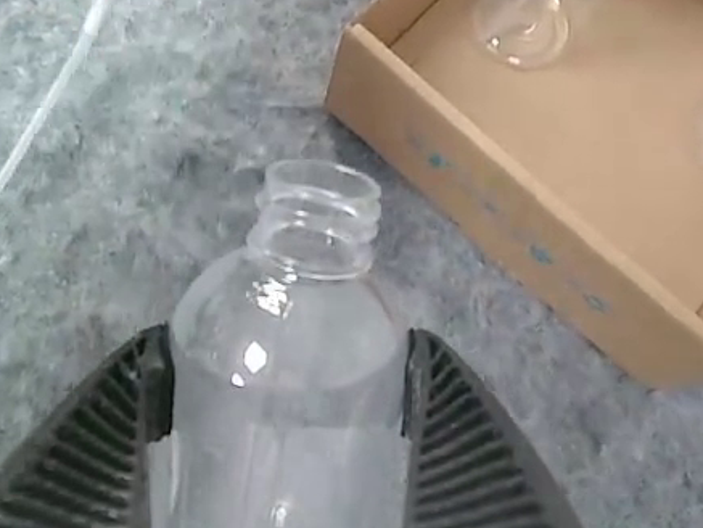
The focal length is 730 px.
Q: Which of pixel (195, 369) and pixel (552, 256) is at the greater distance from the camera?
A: pixel (552, 256)
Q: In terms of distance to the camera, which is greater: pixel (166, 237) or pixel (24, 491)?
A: pixel (166, 237)
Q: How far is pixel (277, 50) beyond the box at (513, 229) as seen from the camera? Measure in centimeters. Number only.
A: 3.6
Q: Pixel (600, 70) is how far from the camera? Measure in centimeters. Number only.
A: 29.2
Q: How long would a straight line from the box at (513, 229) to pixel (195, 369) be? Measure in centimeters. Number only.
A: 14.0
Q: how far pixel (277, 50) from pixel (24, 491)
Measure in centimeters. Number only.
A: 21.7
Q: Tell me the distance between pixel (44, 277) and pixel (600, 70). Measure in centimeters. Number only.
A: 22.2
